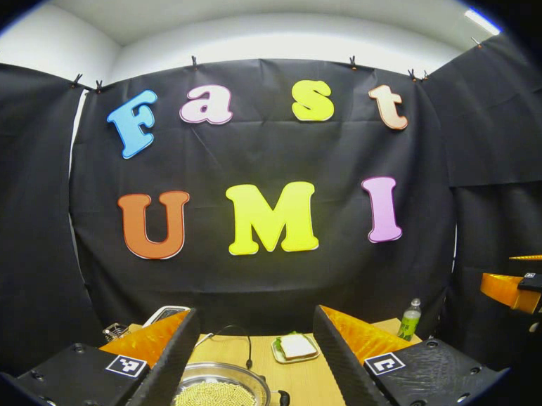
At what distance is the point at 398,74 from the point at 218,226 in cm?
129.7

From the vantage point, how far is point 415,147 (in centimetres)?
83.2

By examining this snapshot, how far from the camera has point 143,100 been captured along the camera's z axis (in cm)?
77.1

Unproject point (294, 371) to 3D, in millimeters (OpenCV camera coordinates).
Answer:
(76, 534, 458)

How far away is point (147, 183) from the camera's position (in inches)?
29.85

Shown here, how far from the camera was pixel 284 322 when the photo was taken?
29.58 inches

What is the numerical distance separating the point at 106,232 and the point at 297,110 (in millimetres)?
945

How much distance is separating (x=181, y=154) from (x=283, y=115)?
428 millimetres

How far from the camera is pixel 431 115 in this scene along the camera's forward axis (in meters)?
0.873

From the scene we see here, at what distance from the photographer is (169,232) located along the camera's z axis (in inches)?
29.54

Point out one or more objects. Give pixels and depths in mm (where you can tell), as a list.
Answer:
- black cord (249,363)
- pot (216,404)
- wire basket (114,331)
- sandwich (296,347): 542 mm
- green bottle (410,319): 489 mm
- white toaster (162,315)

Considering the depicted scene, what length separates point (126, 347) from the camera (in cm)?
7.0

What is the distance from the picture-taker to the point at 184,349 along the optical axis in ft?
0.308

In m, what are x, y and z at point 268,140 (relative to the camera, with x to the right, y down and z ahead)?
(-0.006, -0.268, 0.813)

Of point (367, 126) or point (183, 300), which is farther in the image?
point (367, 126)

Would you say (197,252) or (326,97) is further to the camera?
(326,97)

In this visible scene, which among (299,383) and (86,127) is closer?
(299,383)

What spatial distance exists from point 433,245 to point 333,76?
0.970m
